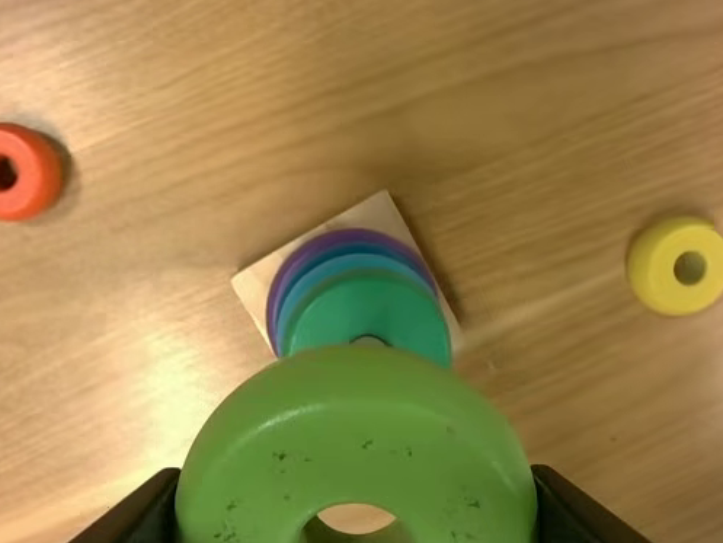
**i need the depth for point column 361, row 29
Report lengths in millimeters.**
Looking through the camera, point column 361, row 29 is about 273 mm away.

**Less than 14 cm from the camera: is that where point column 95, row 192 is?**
No.

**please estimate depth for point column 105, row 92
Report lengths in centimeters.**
The z-distance from the camera to point column 105, row 92 is 26.6 cm.

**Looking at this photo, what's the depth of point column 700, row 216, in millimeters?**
The distance from the camera to point column 700, row 216 is 300 mm.

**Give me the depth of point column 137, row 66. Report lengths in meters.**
Along the camera's viewing axis, point column 137, row 66 is 0.266 m out.

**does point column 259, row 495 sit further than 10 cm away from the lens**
No.

